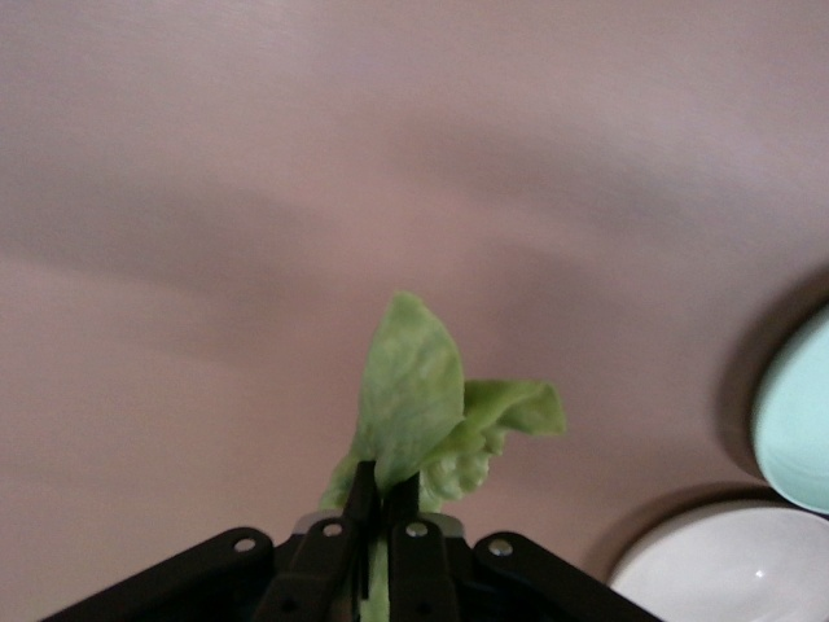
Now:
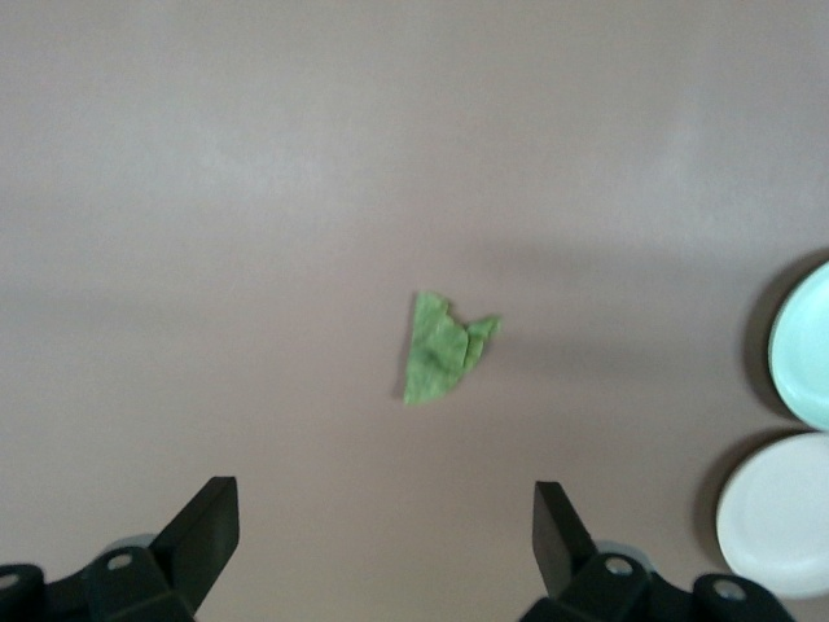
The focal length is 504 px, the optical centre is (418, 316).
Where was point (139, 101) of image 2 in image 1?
out of view
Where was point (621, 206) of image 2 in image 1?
[605, 81]
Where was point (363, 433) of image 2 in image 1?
[87, 398]
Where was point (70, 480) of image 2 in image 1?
out of view
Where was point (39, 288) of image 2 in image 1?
out of view
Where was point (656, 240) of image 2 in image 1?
[649, 163]
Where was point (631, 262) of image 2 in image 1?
[595, 195]
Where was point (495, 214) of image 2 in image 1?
[354, 40]
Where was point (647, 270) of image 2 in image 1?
[617, 215]
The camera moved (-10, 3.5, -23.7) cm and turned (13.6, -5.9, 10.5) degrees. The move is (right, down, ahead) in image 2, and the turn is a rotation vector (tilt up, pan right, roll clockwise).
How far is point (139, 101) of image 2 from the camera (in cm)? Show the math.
Same point in image 1: out of view, so can't triangulate
Depth ~ 47.9 cm
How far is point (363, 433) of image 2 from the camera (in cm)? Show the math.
Same point in image 1: (87, 398)
Lens distortion: small
Corrected for the turn = (87, 398) rotated by (-13.6, 5.9, -10.5) degrees = (165, 576)
Disparity in x = 165 - 363 = -198 px
Pixels from centre = 165 - 418 = -253 px
Depth = (focal length * move right - pixels from centre * move ahead) / disparity = (504 * (-10) - (-253) * (-23.7)) / (-198) = (-5040 - 5996.1) / (-198) = -11036.1 / (-198) = 55.7 cm
